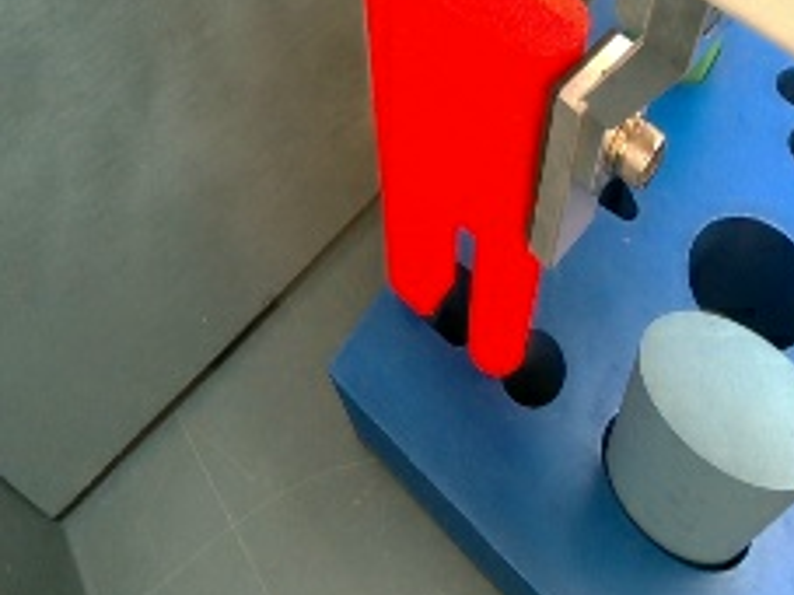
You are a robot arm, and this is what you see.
### Which way in the image would the grey cylinder seen at (715,435) need to slide to cover the red block seen at (470,43), right or left?
left

### To tow the grey cylinder seen at (715,435) farther from the red block seen at (470,43), which way should the robot drag it, right or left?
right

